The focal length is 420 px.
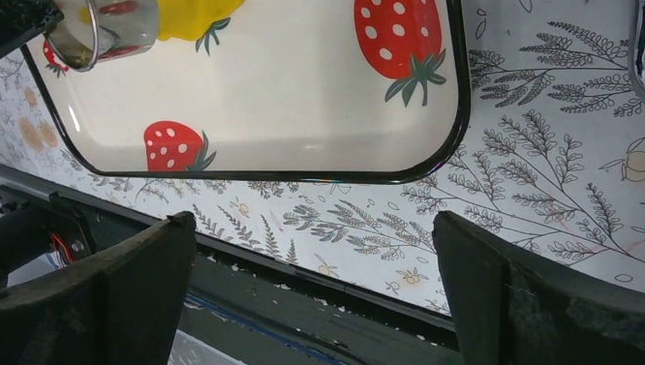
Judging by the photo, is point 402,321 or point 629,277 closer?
point 629,277

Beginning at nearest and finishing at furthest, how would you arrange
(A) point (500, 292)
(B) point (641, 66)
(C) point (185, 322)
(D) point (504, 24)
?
(A) point (500, 292), (B) point (641, 66), (D) point (504, 24), (C) point (185, 322)

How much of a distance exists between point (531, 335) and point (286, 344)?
297 mm

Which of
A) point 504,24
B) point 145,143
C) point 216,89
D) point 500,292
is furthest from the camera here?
point 145,143

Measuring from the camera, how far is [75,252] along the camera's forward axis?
49.2 cm

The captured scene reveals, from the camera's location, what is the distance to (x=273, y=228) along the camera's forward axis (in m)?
0.301

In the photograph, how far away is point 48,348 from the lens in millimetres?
69

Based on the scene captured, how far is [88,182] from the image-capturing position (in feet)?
1.379

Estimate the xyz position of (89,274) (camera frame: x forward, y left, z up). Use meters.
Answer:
(0.087, 0.049, -0.019)

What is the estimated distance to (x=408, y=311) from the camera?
0.270 meters

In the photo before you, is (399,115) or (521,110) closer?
(521,110)

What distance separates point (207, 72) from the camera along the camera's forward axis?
26.3 cm

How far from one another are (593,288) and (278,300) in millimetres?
282

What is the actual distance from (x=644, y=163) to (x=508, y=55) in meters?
0.068

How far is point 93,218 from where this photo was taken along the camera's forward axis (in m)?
0.447

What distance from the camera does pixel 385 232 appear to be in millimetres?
250

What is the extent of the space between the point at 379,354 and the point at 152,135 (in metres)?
0.236

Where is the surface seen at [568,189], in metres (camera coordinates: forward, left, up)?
(0.186, -0.109, -0.003)

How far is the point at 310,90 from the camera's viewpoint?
23.0 cm

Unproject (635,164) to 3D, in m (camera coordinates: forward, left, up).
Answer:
(0.168, -0.126, 0.007)

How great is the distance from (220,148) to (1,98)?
0.324 m

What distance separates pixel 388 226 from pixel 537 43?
0.124m

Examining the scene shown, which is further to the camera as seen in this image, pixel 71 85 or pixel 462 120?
pixel 71 85
